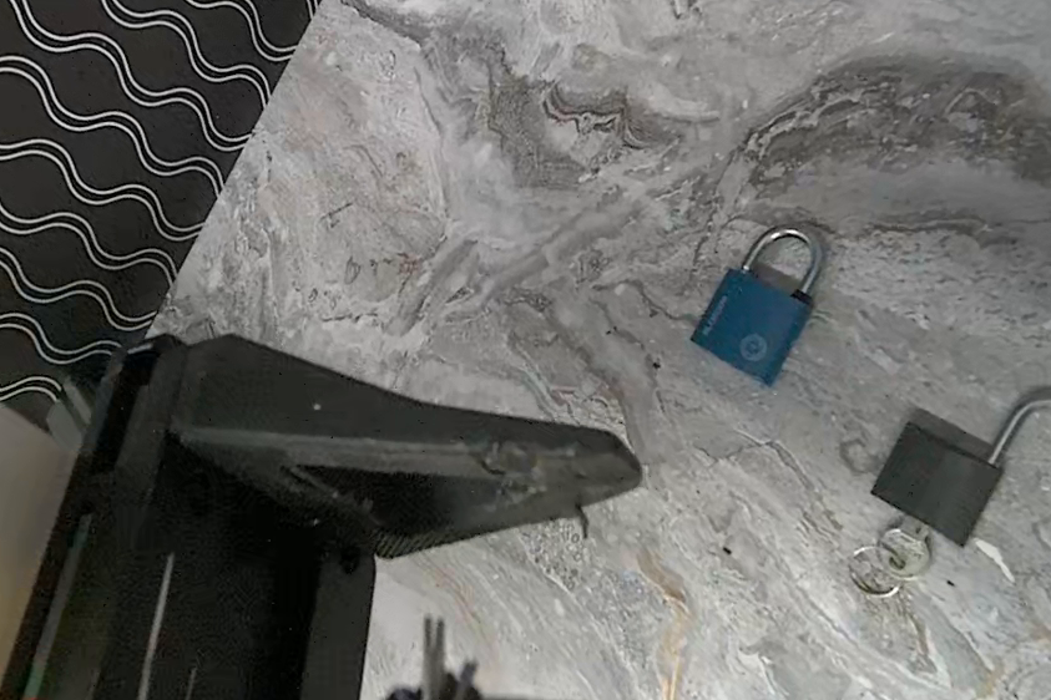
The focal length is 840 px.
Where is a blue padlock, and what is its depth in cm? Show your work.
Position in the image: (753, 318)
Edge pixels: (727, 274), (807, 319)
Apparent size = √((807 − 727)² + (319 − 274)²) = 92 px
Physical size ≈ 3.6 cm
Depth = focal length × physical size / apparent size = 840 × 3.6 / 92 = 32.9 cm
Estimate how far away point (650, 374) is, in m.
0.378
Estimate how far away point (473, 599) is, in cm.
39.7
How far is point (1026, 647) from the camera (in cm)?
26.9
